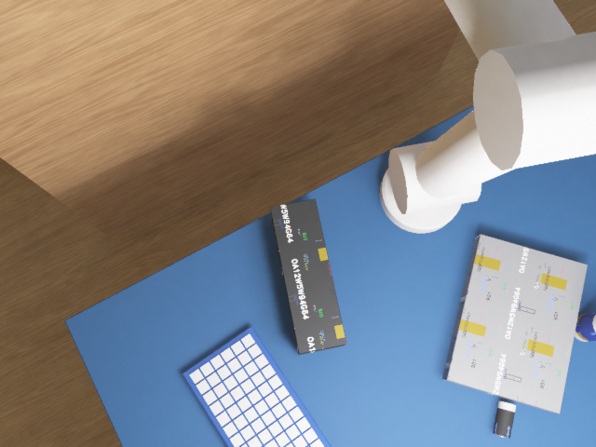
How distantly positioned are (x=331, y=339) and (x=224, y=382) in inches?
7.14

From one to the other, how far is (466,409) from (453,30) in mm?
1160

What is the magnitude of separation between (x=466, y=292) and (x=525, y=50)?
1.803ft

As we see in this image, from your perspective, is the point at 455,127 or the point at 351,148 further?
the point at 351,148

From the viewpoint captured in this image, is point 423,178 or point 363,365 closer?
point 423,178

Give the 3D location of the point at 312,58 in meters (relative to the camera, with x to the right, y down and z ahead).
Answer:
(0.034, -0.388, 1.435)

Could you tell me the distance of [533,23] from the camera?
51.0 cm

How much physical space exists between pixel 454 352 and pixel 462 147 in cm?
40.0

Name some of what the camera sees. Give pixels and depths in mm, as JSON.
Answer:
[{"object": "battery", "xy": [504, 419], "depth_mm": 925}]

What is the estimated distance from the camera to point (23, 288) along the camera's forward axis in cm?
182.1

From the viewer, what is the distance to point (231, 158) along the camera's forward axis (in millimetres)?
1756

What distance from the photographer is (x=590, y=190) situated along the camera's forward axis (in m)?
1.038

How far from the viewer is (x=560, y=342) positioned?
37.25 inches

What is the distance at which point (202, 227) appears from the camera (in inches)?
73.62

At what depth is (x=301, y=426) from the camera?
0.927m

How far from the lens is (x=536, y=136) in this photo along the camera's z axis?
47.8cm

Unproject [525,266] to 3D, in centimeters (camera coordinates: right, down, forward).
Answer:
(36.2, 6.9, 97.3)

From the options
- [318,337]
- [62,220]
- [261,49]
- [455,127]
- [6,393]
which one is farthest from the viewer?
[62,220]
